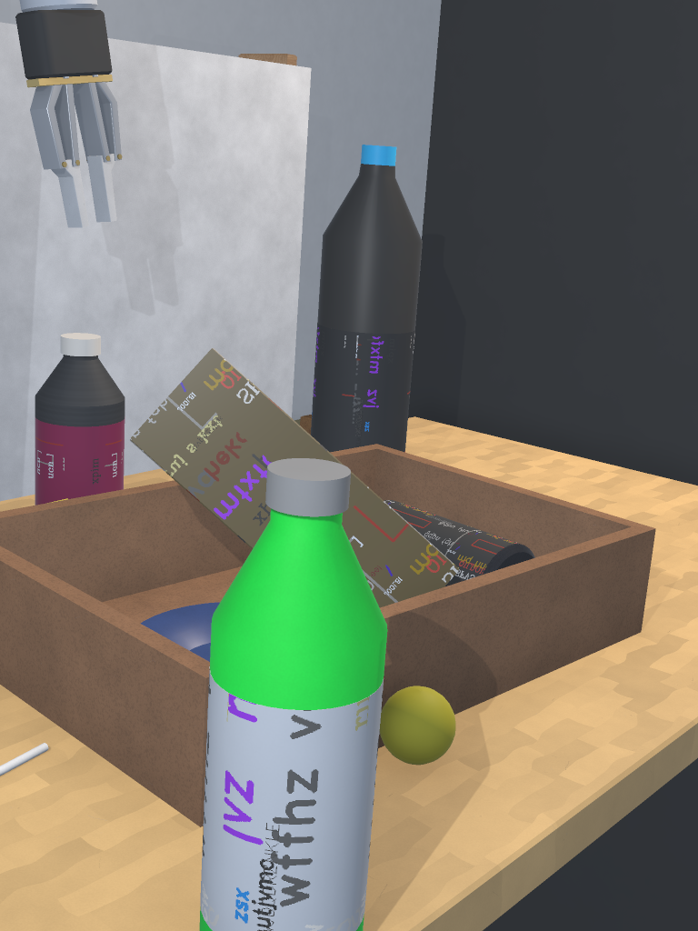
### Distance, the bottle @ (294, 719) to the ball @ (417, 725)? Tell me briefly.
Straight line: 19.1 centimeters.

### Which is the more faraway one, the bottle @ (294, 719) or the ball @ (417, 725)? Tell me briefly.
The ball is further.

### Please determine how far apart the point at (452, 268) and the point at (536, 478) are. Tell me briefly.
~30.3 centimeters

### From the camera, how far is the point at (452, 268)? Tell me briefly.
I'd estimate 134.2 centimeters.

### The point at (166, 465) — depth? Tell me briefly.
Its depth is about 65.6 centimeters.

